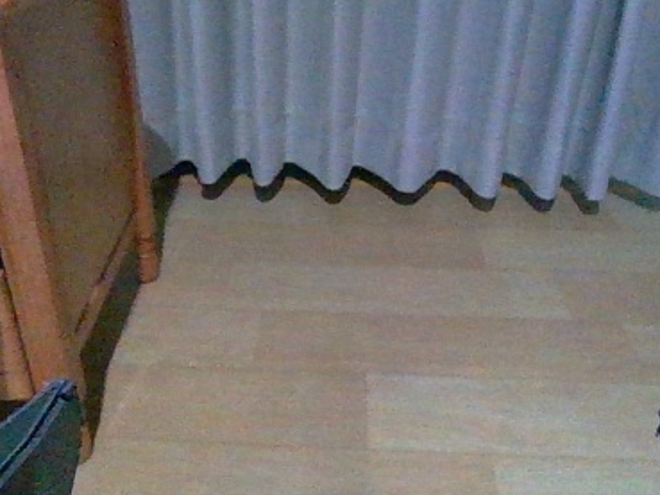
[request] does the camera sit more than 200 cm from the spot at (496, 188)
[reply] no
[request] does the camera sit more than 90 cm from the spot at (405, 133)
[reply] yes
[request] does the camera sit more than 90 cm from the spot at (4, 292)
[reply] no
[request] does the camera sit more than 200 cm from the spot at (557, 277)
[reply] no
